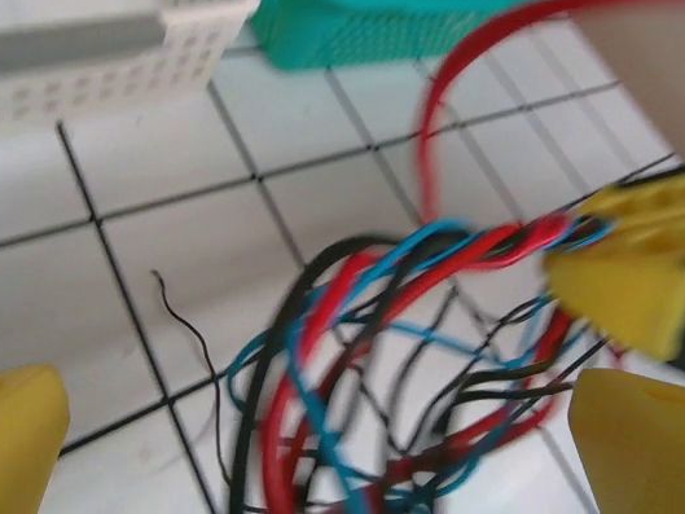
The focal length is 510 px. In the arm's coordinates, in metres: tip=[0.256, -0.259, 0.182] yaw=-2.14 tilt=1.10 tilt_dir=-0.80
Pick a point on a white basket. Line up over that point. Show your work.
White basket: pixel (44, 9)
Where the gripper would land: (155, 477)
Error right in the picture ≈ -0.113 m
Error up in the picture ≈ 0.251 m
Picture right, in the arm's axes = (cos(yaw), sin(yaw)) = (cos(-2.14), sin(-2.14)) = (-0.539, -0.842)
Picture up, in the arm's axes = (-sin(yaw), cos(yaw)) = (0.842, -0.539)
Move = error right × picture right + error up × picture up = -0.113 × (-0.539, -0.842) + 0.251 × (0.842, -0.539) = (0.272, -0.040) m
Goal = tip + move = (0.256, -0.259) + (0.272, -0.040) = (0.528, -0.299) m
Distance to move = √(0.272² + (-0.040)²) = 0.275 m
Lined up to begin with (within 0.02 m)? 0.275 ≥ 0.02, so no
